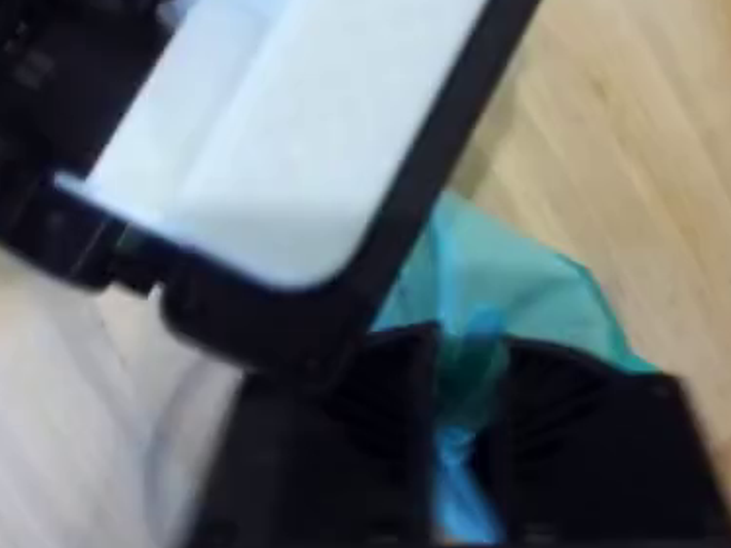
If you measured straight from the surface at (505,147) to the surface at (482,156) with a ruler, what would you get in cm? ~1.4 centimeters
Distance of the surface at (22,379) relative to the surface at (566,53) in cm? ~32.3 centimeters
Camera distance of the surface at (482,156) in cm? ~37.4 centimeters
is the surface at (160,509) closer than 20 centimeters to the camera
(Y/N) N
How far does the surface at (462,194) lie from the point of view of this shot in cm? ~37.3 centimeters
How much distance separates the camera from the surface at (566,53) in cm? ~37.6 centimeters
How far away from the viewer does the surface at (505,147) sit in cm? ~37.4 centimeters
